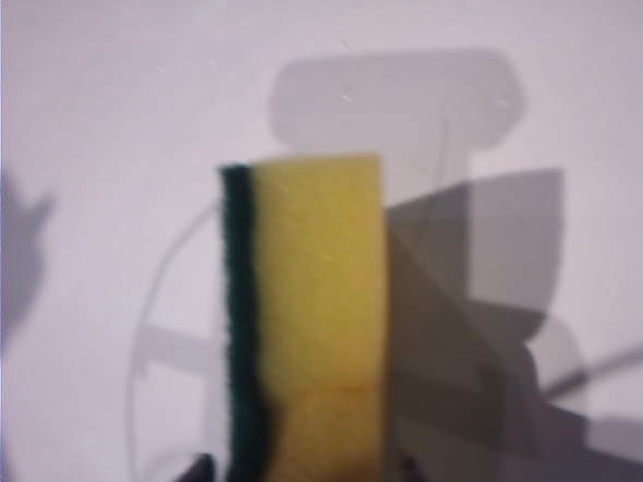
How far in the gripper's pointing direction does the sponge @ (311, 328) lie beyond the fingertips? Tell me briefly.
About 0.008 m.
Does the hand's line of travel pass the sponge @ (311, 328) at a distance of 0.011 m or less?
no
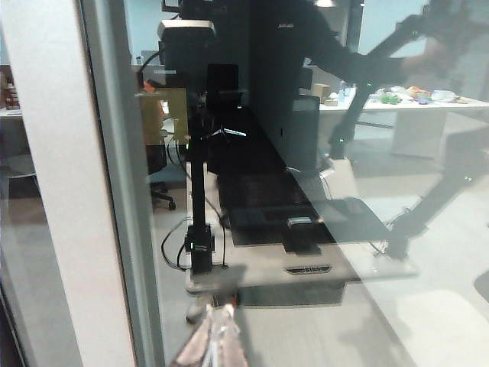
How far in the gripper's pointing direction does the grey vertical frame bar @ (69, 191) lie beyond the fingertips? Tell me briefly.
About 0.103 m.
